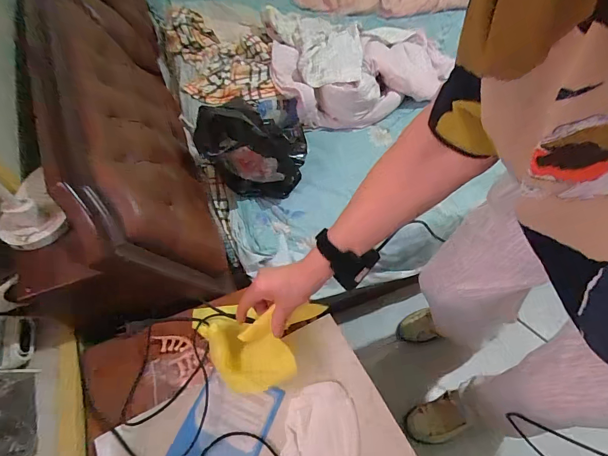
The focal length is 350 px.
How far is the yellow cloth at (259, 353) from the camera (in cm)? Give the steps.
Opposite edges: (192, 313), (326, 309)
True size ≈ 21.5 cm
Size in the image = √((326 - 192)² + (313 - 309)²) = 134 px
Distance = focal length × true size / size in the image = 350 × 21.5 / 134 = 56.2 cm
